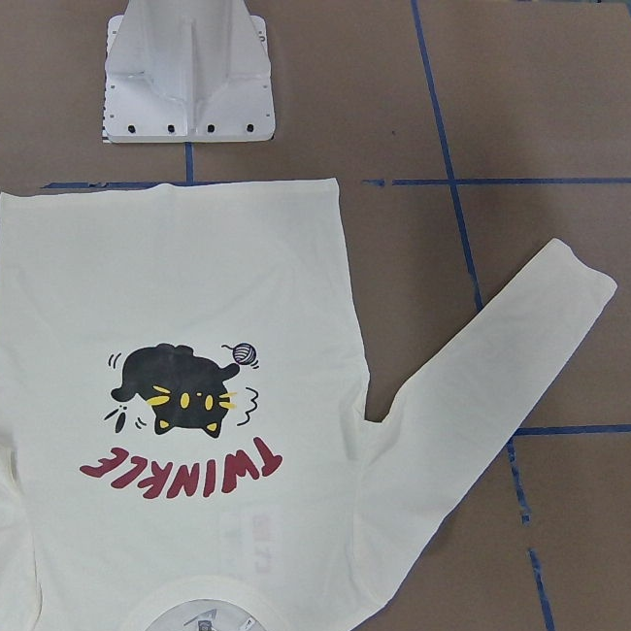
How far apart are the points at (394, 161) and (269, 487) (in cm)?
54.5
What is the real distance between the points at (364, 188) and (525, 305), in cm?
28.8
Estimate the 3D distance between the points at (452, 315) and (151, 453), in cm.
45.0
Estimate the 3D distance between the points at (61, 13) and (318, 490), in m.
0.897
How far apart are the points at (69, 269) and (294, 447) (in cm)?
39.2
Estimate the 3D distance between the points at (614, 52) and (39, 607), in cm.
125.3
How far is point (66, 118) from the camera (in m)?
1.031
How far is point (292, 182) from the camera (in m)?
1.001
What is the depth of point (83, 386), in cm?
85.2
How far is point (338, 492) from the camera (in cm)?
80.6
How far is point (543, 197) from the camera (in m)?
1.018
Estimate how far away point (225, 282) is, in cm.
92.6
